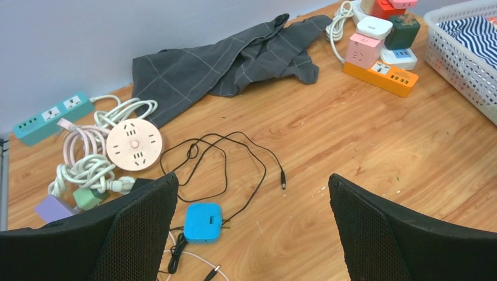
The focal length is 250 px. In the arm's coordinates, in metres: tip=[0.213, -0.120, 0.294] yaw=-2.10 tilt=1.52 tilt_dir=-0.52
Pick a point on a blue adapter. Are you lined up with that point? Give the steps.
Blue adapter: pixel (204, 219)
Going straight down, the gripper lands at: (270, 270)
Offset right in the image ≈ -0.105 m
Offset up in the image ≈ 0.071 m
Image right, in the arm's axes = (cos(yaw), sin(yaw)) = (cos(-2.10), sin(-2.10)) = (-0.505, -0.863)
Image up, in the arm's axes = (-sin(yaw), cos(yaw)) = (0.863, -0.505)
Move = offset right × image right + offset up × image up = -0.105 × (-0.505, -0.863) + 0.071 × (0.863, -0.505) = (0.114, 0.055) m
New position = tip + move = (0.213, -0.120) + (0.114, 0.055) = (0.327, -0.065) m
Distance to move = √(0.114² + 0.055²) = 0.127 m
Lined up (within 0.02 m)? 0.127 ≥ 0.02, so no
